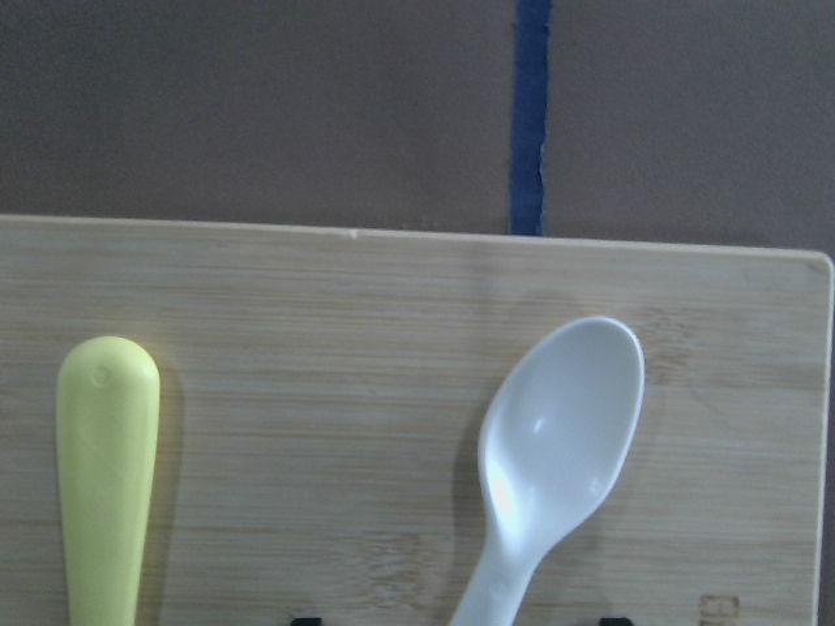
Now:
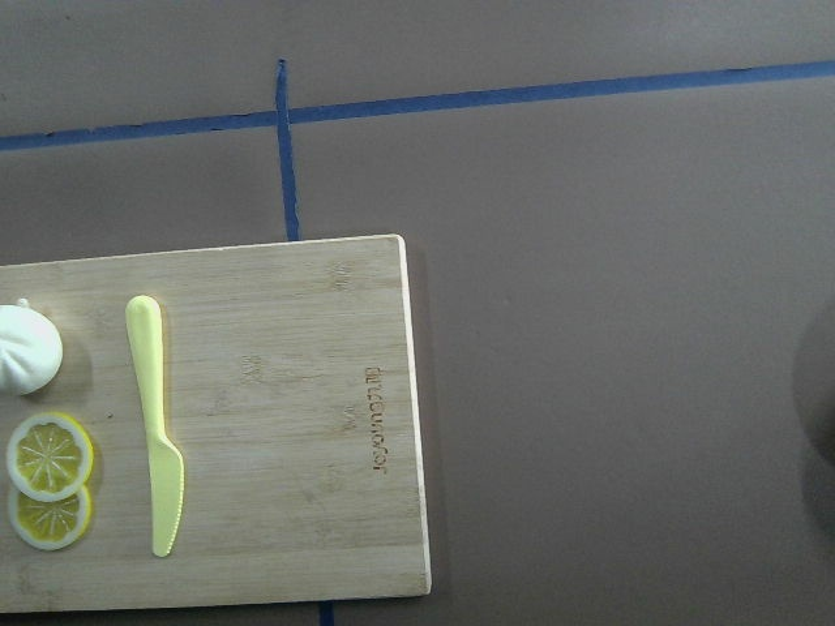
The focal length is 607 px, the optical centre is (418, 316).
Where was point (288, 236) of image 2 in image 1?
[514, 223]
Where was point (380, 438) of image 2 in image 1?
out of view
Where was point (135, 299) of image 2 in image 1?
[90, 344]
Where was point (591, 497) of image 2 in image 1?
out of view
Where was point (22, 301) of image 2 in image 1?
out of view
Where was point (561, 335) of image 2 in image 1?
out of view
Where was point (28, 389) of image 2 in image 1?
out of view
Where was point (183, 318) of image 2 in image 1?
[221, 411]
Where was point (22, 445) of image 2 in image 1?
out of view
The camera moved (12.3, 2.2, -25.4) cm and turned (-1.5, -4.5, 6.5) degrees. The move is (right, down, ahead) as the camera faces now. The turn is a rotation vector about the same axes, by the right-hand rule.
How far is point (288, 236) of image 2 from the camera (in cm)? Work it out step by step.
Same point in image 1: (514, 223)
Lens distortion: small
Corrected for the turn = (514, 223) rotated by (1.5, 4.5, -6.5) degrees = (552, 192)
Shift in x = 552 - 288 = 264 px
Pixels from centre = 552 - 418 = 134 px
Depth = (focal length · move right - pixels from centre · move ahead) / shift = (607 · 12.3 - 134 · (-25.4)) / 264 = (7466.1 - (-3403.6)) / 264 = 10869.7 / 264 = 41.2 cm
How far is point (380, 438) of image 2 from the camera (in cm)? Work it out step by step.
Same point in image 1: out of view, so can't triangulate
Depth ≈ 39.9 cm
